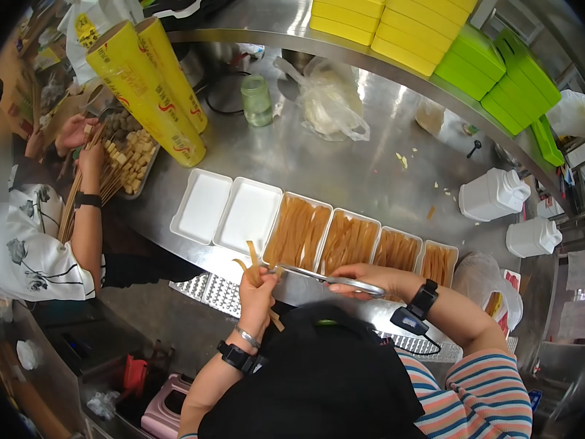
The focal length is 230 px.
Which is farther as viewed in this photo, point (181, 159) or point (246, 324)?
point (181, 159)

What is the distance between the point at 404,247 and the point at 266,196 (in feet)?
1.152

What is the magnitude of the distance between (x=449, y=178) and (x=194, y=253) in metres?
0.737

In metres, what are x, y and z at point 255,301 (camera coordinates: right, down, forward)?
(-0.069, 0.151, 0.390)

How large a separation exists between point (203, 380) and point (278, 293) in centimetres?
25.8

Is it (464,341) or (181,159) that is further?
(181,159)

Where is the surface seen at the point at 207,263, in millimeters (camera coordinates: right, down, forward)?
(-202, 105, 501)

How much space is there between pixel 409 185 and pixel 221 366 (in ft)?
1.965

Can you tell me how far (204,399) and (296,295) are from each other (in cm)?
30.1

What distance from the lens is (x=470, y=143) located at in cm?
57.7

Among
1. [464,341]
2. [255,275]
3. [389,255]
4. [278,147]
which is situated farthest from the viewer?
[278,147]

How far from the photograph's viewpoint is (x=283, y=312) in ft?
1.503

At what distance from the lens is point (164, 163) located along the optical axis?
54.5 centimetres

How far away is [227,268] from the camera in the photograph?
505mm

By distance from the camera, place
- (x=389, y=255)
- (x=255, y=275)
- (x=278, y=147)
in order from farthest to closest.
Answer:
(x=278, y=147), (x=389, y=255), (x=255, y=275)

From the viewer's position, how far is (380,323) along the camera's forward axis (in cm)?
46.9

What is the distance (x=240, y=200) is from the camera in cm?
51.7

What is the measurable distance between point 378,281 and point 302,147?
0.374m

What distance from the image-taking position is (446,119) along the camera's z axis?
59.8 centimetres

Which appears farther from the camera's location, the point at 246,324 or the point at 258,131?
the point at 258,131

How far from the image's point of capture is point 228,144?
1.847 ft

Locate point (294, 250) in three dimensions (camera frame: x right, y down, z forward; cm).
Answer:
(0.5, 6.7, 49.2)

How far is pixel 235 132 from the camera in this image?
56.8cm
